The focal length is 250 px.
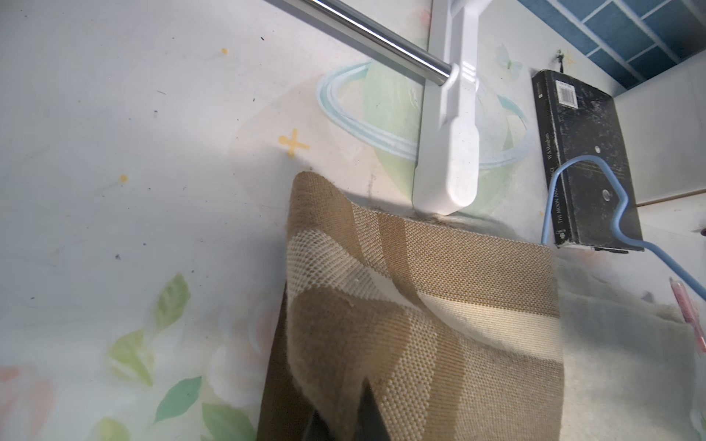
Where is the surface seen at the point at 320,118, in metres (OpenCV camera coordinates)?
(-0.021, -0.091, 0.205)

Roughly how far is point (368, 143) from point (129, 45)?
0.576ft

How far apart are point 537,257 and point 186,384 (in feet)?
0.890

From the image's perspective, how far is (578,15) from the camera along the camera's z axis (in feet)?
1.249

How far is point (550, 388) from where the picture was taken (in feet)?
0.607

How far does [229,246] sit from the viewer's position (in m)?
0.166

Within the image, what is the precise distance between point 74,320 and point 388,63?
295mm

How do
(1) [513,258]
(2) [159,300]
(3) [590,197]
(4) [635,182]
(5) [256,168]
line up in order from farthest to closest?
(4) [635,182], (3) [590,197], (1) [513,258], (5) [256,168], (2) [159,300]

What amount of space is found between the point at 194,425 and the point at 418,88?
31.2cm

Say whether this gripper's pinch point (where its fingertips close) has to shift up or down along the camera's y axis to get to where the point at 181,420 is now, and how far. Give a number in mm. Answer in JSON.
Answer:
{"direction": "down", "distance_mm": 49}

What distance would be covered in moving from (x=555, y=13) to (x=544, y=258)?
411 mm

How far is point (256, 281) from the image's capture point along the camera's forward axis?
16.8cm

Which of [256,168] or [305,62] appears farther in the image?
[305,62]

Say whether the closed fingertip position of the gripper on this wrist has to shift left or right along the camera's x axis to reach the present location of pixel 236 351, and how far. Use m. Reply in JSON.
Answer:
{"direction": "left", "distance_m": 0.069}

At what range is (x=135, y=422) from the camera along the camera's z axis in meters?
0.136

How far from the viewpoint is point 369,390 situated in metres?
0.082

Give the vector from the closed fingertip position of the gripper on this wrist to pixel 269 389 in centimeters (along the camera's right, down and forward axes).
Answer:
(-4.7, 3.9, 6.0)

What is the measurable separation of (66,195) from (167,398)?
123 millimetres

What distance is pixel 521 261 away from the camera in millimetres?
203

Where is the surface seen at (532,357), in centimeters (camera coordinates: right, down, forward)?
(14.0, 8.4, 18.4)

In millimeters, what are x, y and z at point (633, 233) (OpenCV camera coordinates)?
(375, -4, 321)

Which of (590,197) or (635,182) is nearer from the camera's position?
(590,197)

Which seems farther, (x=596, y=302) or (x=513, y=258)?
(x=596, y=302)

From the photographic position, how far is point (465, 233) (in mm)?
195

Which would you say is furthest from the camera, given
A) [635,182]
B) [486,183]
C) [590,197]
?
[635,182]

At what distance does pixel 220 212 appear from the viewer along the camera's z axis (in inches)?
6.58

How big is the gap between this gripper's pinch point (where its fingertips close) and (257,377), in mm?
93
